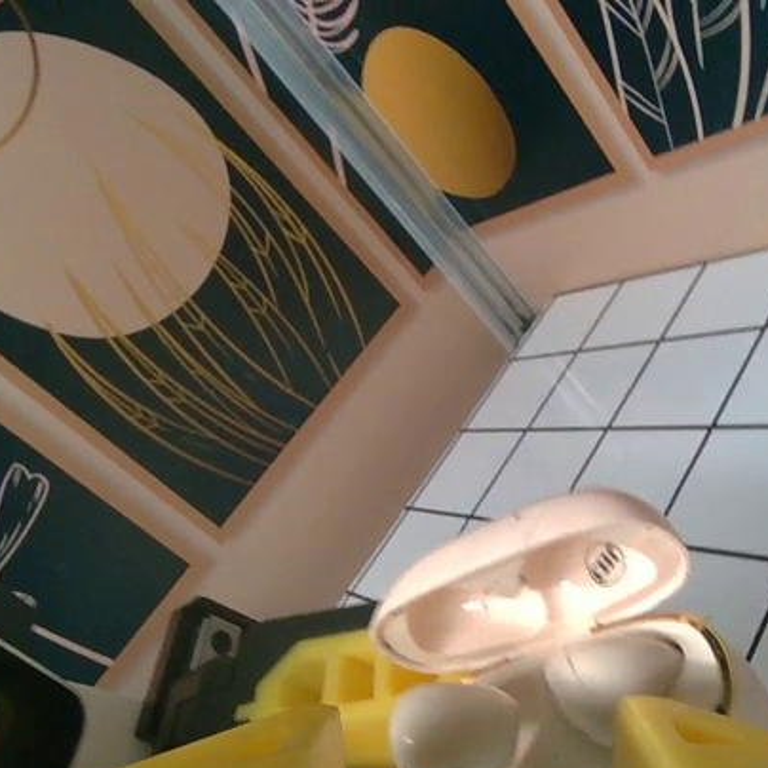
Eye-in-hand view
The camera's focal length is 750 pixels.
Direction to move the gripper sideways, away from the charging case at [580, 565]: left.
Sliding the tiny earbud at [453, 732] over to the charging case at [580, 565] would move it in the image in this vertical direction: up.
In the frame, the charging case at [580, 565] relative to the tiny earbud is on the right.
